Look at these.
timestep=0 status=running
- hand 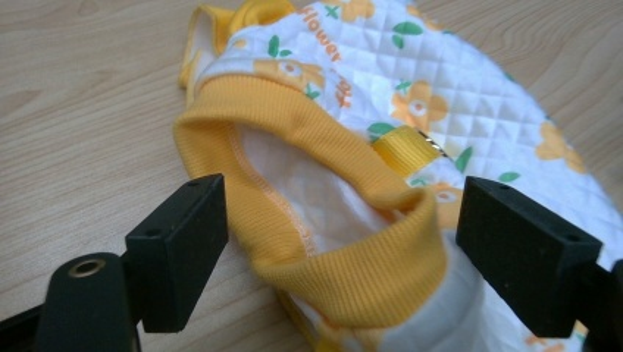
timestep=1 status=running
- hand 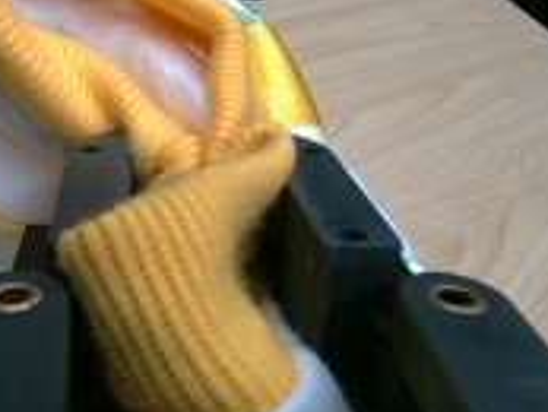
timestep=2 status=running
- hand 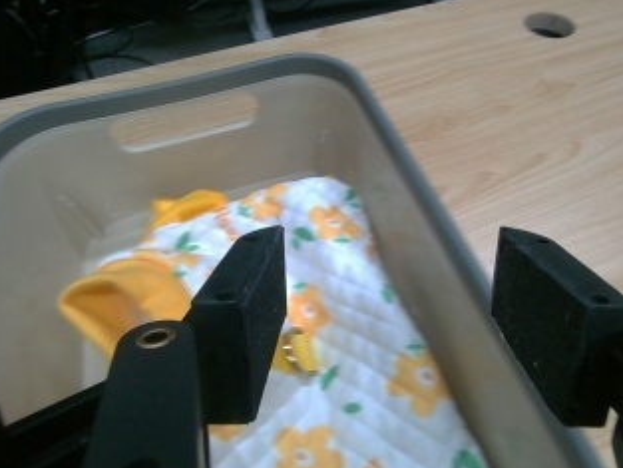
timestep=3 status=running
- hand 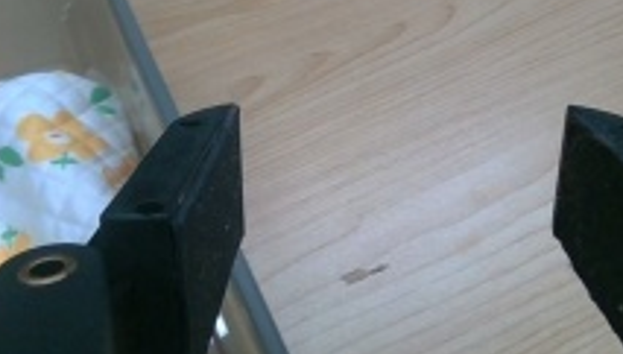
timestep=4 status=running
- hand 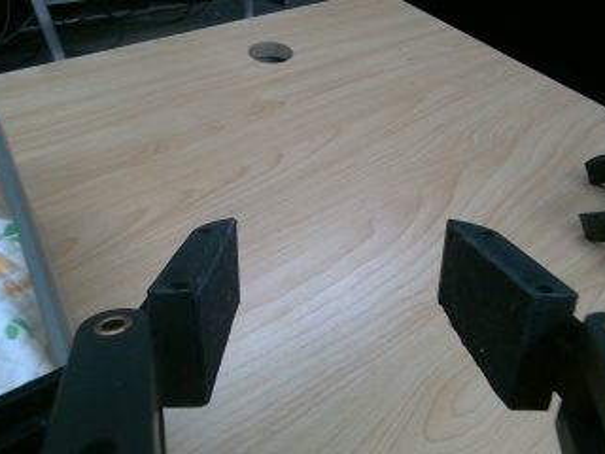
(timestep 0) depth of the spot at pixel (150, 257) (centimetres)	6
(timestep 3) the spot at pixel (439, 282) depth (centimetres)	25
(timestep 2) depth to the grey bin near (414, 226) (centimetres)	19
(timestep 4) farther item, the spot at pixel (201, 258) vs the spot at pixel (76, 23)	spot at pixel (76, 23)
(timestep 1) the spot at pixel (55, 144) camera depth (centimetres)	12
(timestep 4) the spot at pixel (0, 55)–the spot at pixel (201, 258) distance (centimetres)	195
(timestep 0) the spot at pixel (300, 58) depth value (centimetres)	15
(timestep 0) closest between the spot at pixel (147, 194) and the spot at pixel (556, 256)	spot at pixel (556, 256)
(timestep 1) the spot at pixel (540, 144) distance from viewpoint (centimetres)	51
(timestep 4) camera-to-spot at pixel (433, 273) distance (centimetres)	27
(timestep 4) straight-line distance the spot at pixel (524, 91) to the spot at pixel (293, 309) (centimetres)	37
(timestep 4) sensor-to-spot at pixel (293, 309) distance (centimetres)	25
